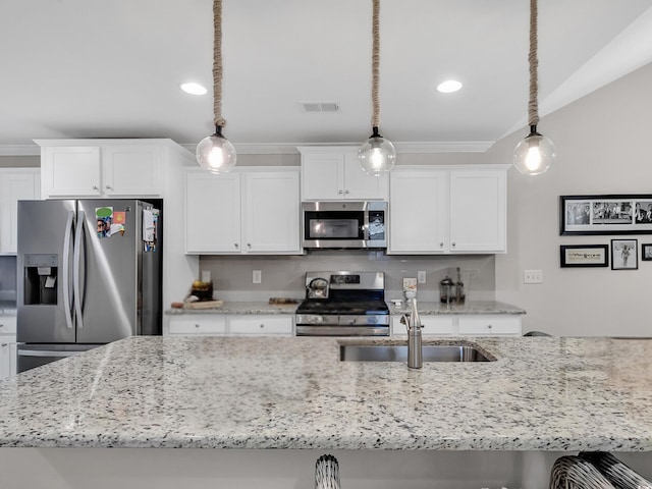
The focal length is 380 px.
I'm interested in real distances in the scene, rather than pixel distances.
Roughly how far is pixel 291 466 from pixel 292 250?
2.36 m

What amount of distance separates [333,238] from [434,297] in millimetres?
1148

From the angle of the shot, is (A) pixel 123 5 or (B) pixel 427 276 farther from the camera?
(B) pixel 427 276

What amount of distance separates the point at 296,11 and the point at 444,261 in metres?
2.62

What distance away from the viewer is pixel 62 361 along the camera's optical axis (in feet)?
4.77

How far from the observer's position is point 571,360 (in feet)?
4.73

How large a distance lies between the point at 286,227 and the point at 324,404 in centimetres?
247

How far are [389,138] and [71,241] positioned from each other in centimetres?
267

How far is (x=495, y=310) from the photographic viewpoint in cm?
308

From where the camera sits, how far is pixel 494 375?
1266 mm

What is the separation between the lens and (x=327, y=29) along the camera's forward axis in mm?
1796

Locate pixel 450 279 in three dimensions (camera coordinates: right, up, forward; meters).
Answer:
(1.16, -0.33, 3.56)

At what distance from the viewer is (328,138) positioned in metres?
3.43

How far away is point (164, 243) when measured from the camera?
3.12m

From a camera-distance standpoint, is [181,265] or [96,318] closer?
[96,318]

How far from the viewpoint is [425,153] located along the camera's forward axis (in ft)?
12.0

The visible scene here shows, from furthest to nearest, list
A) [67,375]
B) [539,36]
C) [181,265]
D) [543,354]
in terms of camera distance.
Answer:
[181,265] > [539,36] > [543,354] > [67,375]

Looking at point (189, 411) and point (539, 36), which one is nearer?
point (189, 411)

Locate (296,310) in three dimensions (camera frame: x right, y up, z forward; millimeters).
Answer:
(-234, -531, 3105)

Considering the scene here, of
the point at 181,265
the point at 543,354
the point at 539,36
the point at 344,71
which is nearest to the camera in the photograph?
the point at 543,354

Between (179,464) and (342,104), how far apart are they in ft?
7.52

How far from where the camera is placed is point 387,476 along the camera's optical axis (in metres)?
1.11

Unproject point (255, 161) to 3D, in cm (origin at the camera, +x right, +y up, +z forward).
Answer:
(-69, 81, 375)
